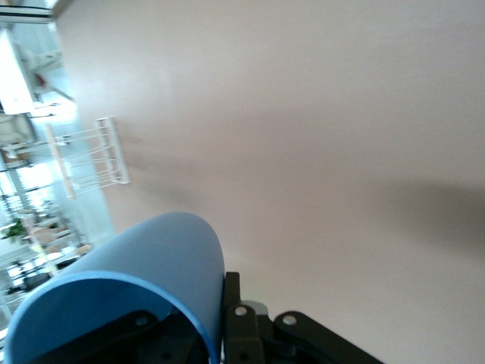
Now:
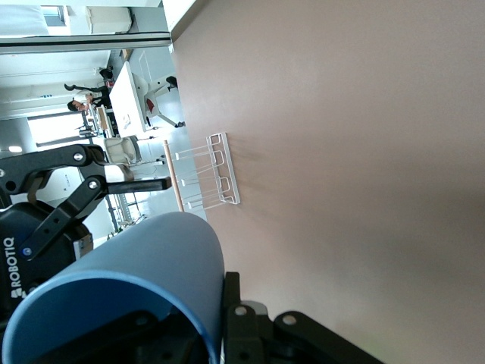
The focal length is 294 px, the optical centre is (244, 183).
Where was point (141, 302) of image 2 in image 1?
moved
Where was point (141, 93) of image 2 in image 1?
[29, 67]
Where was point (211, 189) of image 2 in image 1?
[102, 170]
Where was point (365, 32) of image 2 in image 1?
[195, 48]
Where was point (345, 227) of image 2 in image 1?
[200, 198]
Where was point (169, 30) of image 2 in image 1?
[50, 7]
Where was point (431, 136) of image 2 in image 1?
[236, 129]
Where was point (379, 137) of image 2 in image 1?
[210, 128]
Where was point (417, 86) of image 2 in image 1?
[226, 93]
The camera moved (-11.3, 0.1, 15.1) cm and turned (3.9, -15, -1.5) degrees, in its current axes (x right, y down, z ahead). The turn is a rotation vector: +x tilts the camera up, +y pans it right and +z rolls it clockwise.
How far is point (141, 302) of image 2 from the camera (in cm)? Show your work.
In image 1: it moved, so can't triangulate
Estimated depth ≈ 16.3 cm
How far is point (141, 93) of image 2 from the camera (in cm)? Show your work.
In image 1: (29, 67)
Lens distortion: small
Corrected for the turn = (29, 67) rotated by (-3.9, 15, 1.5) degrees = (136, 99)
Parallax in y = 99 - 93 = 6 px, too small to triangulate
Estimated depth ≈ 219.0 cm
